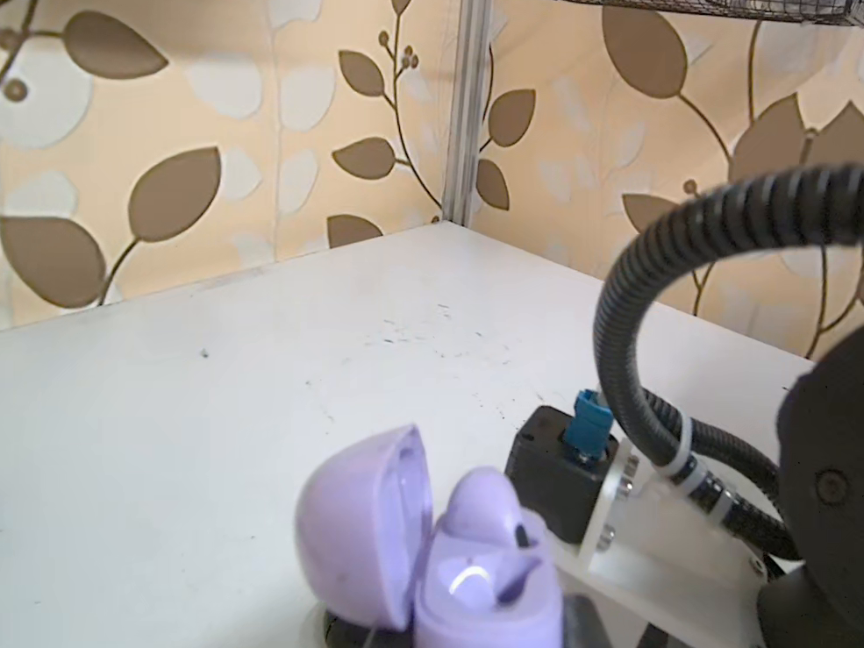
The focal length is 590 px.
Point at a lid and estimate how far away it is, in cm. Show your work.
Position in the image: (364, 503)
Opposite edges: (295, 527), (431, 527)
Span in the image = 431 - 295 = 136 px
Real span ≈ 2.0 cm
Depth = focal length × real span / span in the image = 590 × 2.0 / 136 = 8.7 cm
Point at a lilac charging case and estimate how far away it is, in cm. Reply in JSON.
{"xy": [464, 576], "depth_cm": 8.1}
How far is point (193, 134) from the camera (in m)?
0.60
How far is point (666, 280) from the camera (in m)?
0.09
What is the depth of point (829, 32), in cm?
61.5
